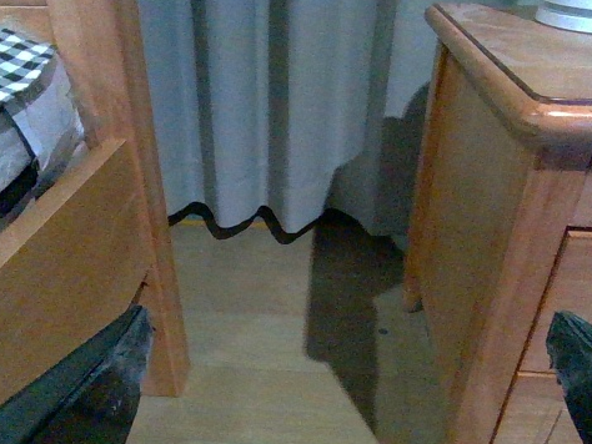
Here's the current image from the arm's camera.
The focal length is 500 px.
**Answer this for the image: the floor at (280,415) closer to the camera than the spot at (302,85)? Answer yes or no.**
yes

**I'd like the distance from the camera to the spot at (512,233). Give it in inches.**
14.0

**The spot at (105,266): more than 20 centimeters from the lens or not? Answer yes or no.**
yes

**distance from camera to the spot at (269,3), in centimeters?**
80.9

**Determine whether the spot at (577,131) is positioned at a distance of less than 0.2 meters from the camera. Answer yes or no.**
no

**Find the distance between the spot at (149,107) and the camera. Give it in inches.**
20.9

